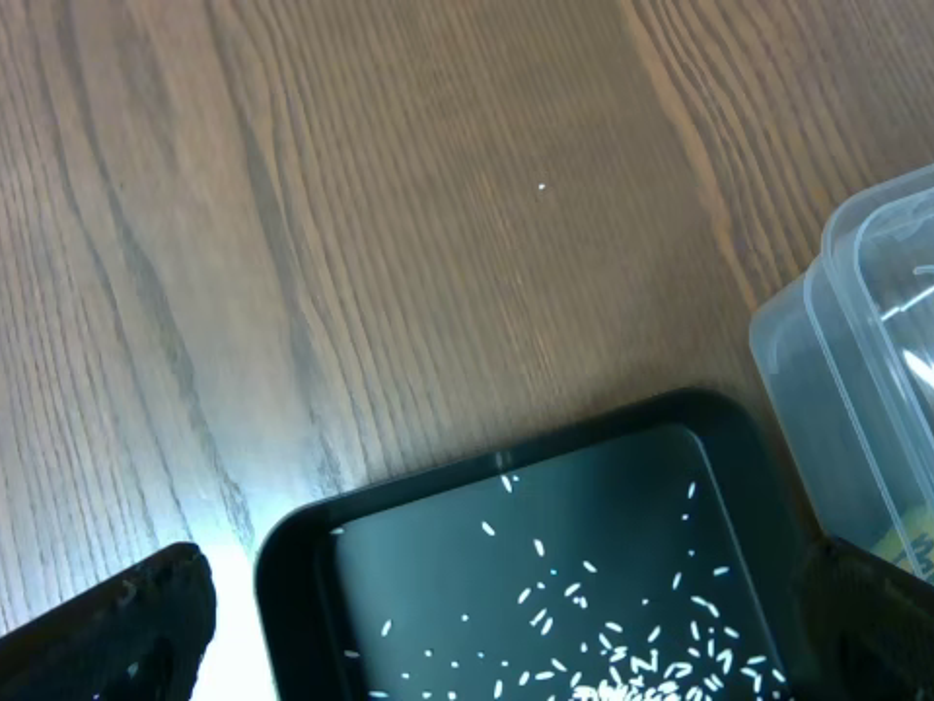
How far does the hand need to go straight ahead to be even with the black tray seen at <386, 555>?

about 0.124 m

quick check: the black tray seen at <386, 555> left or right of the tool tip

left

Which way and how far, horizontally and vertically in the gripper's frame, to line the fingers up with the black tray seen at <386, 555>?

left 0.046 m and down 0.115 m

